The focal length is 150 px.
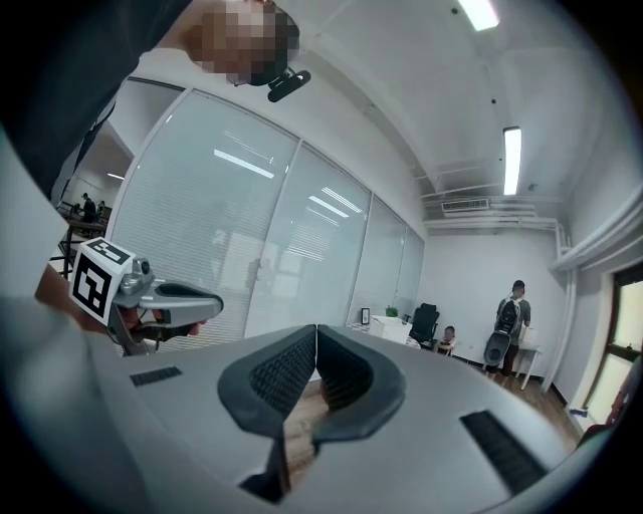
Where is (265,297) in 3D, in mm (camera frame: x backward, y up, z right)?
(-1155, -358, -424)

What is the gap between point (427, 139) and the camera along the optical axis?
1.703 m

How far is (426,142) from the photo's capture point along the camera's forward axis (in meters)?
1.761

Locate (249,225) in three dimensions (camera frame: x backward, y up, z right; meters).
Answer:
(-1.065, 0.207, -0.514)

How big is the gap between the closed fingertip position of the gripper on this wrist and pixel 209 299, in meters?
0.139

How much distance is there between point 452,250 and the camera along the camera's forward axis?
2.710 metres

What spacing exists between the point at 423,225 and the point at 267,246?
3.347m

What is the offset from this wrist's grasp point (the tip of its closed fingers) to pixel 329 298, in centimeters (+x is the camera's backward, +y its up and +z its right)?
(-141.7, -41.7, 11.3)

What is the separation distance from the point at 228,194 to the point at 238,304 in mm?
820

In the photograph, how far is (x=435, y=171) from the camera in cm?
215.9

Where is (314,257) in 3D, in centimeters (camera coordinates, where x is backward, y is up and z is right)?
(-140.4, -4.0, -3.5)

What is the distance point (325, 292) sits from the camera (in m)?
1.488

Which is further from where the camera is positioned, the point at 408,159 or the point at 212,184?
the point at 408,159

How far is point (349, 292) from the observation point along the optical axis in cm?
168.8

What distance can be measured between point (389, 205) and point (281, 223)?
5.505 ft

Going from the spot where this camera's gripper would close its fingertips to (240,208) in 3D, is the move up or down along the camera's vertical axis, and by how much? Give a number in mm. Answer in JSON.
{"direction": "up", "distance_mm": 383}

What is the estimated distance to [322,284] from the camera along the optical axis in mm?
1465

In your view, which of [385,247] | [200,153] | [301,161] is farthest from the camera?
[385,247]

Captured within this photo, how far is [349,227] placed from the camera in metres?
1.637

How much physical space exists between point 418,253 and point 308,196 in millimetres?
2735

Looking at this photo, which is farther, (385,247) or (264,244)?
(385,247)

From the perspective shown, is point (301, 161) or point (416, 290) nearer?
point (301, 161)

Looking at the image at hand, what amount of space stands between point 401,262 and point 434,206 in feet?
6.059

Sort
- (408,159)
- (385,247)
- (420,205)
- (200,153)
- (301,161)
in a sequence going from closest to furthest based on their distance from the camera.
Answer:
1. (200,153)
2. (301,161)
3. (385,247)
4. (408,159)
5. (420,205)

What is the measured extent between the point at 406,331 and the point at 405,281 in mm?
1541

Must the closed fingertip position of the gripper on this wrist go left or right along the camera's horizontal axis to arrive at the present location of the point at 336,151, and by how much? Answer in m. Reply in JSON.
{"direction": "right", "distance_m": 0.199}

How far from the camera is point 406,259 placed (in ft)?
8.234
